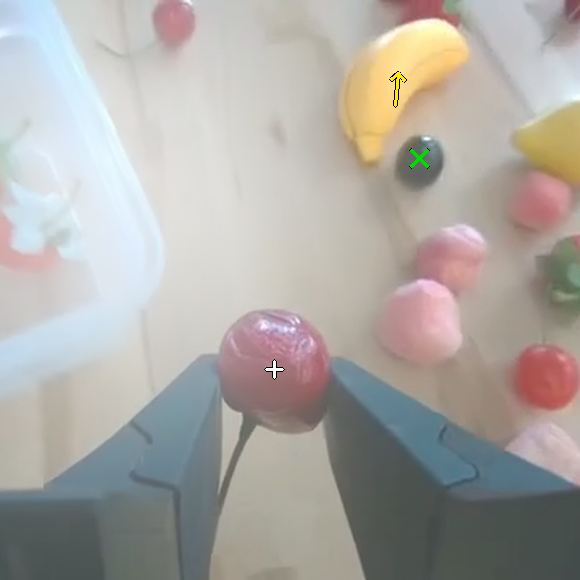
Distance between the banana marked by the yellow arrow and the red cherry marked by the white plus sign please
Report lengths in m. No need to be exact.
0.22
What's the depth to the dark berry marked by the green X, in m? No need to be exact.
0.25
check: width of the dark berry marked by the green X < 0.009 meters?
no
